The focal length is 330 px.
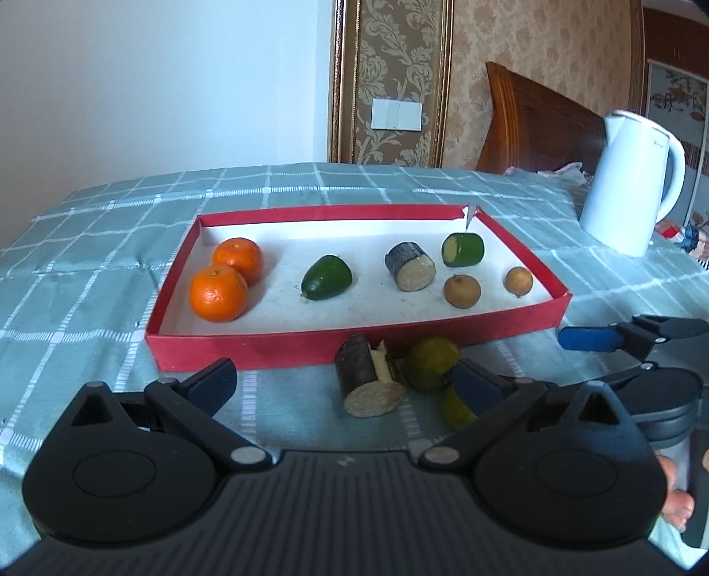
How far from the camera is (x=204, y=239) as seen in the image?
1.056 feet

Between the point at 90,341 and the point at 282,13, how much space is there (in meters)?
0.875

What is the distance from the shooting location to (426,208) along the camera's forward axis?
36.4 cm

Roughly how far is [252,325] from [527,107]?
130.0 cm

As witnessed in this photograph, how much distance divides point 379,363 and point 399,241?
204 millimetres

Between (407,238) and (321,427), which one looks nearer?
(321,427)

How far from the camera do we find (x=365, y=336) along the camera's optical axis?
188 mm

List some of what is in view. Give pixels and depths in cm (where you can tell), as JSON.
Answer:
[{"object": "red tray", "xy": [295, 350], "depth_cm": 18.8}, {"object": "white kettle", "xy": [632, 184]}]

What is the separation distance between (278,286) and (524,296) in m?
0.222

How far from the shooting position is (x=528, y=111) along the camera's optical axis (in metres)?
1.017

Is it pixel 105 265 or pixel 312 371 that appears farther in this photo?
pixel 105 265

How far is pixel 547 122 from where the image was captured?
109.5 centimetres

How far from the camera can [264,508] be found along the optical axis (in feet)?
0.148

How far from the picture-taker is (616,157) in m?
0.372

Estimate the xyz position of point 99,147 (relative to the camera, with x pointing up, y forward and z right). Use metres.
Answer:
(0.345, 0.621, -0.630)

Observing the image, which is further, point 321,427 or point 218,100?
point 218,100

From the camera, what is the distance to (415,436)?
16.4 centimetres

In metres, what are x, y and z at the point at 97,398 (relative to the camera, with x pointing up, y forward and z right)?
(-0.035, 0.073, -0.074)
